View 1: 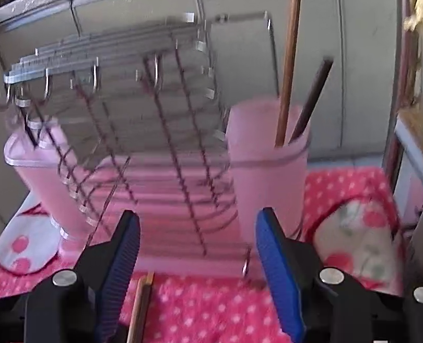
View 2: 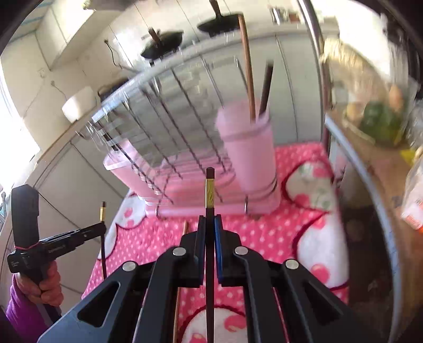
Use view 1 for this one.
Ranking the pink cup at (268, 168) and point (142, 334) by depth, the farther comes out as point (142, 334).
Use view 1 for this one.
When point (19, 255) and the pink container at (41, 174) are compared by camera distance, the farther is point (19, 255).
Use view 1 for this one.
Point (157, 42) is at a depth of 0.170m.
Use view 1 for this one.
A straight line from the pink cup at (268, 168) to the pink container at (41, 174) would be 0.202m long.
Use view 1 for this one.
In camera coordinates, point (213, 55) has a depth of 0.899m.
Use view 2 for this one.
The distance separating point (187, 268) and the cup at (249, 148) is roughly 0.132m.
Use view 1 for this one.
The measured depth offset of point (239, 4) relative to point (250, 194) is 0.556m.
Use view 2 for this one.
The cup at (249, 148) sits 0.165m from the camera.
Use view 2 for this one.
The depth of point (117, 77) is 1.190m.
